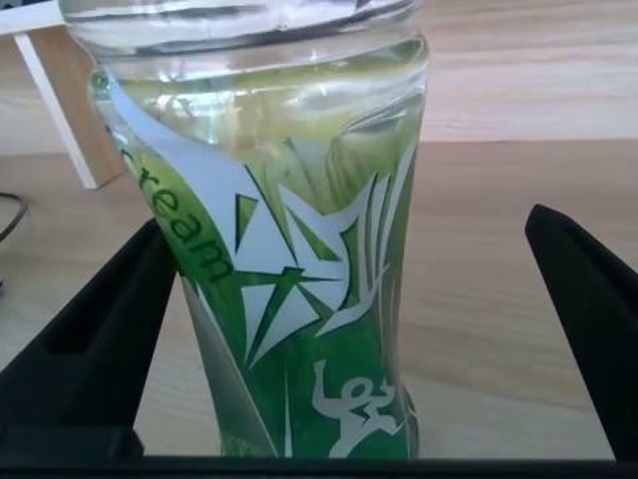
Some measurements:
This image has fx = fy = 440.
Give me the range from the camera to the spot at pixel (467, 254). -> 266 millimetres
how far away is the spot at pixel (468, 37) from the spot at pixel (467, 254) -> 194 millimetres
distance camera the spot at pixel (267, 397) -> 101 millimetres
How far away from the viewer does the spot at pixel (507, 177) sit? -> 334 millimetres
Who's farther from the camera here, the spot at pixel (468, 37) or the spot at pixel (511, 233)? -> the spot at pixel (468, 37)
